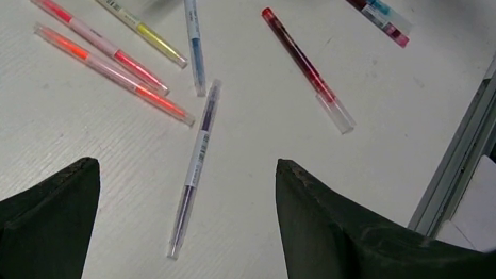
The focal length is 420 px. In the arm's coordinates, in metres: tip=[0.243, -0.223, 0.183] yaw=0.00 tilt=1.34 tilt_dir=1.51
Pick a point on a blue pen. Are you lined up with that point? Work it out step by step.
Blue pen: pixel (191, 2)
Where the gripper would land if lowered vertically: (134, 245)
Gap right in the picture ≈ 0.035 m
Gap up in the picture ≈ 0.222 m
Picture right, in the arm's axes = (cos(yaw), sin(yaw)) = (cos(0.00), sin(0.00)) = (1.000, 0.000)
Picture up, in the arm's axes = (-sin(yaw), cos(yaw)) = (0.000, 1.000)
Move = gap right · picture right + gap up · picture up = 0.035 · (1.000, 0.000) + 0.222 · (0.000, 1.000) = (0.035, 0.222) m
New position = tip + move = (0.243, -0.223) + (0.035, 0.222) = (0.278, -0.001) m
Distance to move = √(0.035² + 0.222²) = 0.225 m
Lined up (within 0.02 m)? 0.225 ≥ 0.02, so no
